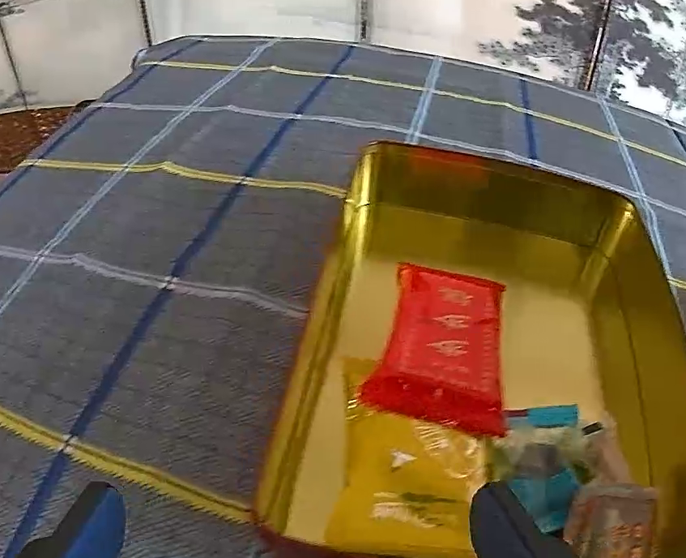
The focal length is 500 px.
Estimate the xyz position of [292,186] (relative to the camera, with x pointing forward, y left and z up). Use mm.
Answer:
(338, 34, 64)

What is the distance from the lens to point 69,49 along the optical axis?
1.053 m

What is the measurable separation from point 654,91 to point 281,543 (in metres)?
1.143

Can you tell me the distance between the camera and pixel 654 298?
0.231 meters

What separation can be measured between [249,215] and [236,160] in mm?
73

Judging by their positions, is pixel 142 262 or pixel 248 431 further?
pixel 142 262

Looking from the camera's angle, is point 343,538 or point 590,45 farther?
point 590,45

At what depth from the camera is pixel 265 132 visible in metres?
0.395

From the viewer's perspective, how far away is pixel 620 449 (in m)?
0.204

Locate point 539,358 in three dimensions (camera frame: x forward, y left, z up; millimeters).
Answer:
(241, -102, -38)

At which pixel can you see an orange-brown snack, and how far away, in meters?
(616, 524), 0.151 meters

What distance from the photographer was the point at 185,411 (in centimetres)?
21.0

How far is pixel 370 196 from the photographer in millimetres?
311

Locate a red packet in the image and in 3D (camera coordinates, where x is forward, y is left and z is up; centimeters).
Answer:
[446, 354], at (21.2, -4.5, -3.2)

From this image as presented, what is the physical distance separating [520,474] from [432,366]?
0.058m

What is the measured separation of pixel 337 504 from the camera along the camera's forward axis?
6.58 inches

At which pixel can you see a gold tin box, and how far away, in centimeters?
(669, 321), 21.0 centimeters

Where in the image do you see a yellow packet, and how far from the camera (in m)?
(398, 483), 0.172 m

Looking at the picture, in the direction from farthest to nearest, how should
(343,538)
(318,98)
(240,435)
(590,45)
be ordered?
(590,45)
(318,98)
(240,435)
(343,538)

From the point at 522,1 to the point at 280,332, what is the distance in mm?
926

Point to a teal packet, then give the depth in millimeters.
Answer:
(543, 483), 171 millimeters

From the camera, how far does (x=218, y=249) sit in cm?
28.9
